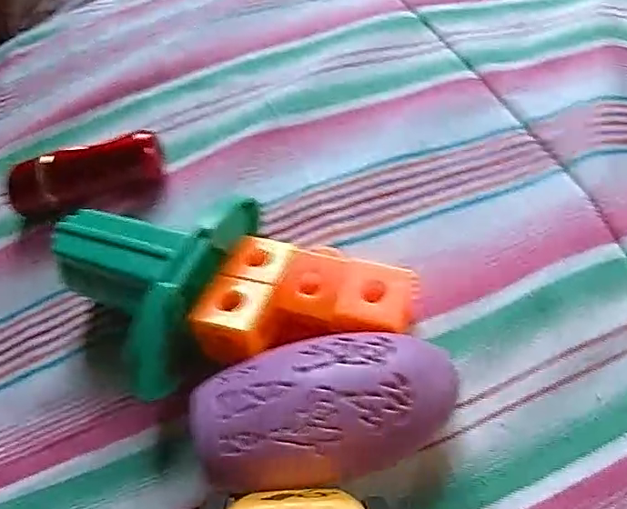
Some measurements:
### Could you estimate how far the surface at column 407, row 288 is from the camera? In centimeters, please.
16.4

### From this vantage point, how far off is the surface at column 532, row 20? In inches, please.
11.4

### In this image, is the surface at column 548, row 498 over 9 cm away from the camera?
Yes.

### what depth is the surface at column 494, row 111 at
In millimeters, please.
241

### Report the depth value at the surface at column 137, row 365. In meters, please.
0.154

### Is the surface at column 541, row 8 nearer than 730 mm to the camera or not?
Yes.

